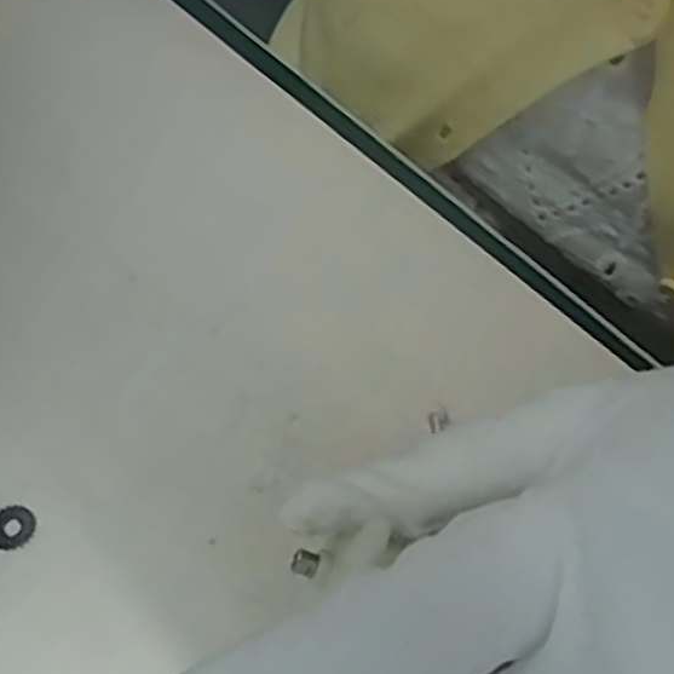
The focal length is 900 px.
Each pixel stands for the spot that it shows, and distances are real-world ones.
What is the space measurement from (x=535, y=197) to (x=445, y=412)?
8.9 cm

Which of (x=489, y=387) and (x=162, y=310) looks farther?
(x=162, y=310)

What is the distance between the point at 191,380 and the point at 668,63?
5.47 inches

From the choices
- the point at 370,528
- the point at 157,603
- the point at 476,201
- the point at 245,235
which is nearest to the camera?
the point at 370,528

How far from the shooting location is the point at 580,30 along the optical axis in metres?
0.22

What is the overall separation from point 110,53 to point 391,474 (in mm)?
197

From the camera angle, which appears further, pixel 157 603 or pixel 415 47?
pixel 415 47

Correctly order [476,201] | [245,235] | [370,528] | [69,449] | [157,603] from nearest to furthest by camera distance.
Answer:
[370,528] → [157,603] → [69,449] → [245,235] → [476,201]

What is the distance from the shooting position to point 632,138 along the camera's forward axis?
236 millimetres

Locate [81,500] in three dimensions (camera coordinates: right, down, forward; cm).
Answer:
(-6.1, 3.9, 21.5)

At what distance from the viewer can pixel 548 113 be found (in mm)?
246

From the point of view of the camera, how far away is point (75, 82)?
0.990ft

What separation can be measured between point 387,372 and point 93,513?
0.258 ft

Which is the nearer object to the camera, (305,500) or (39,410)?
(305,500)

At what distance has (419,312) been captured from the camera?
24.0cm

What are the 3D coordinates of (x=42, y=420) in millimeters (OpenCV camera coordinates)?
(-74, 21, 229)

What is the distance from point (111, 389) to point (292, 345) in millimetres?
47

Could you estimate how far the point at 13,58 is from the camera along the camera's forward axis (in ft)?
1.03

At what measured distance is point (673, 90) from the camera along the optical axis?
8.62 inches

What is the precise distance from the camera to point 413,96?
0.27 meters

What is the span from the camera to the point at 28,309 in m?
0.25

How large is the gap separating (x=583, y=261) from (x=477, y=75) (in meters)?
0.07

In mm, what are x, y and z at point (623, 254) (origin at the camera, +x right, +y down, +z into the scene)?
(85, -24, 265)
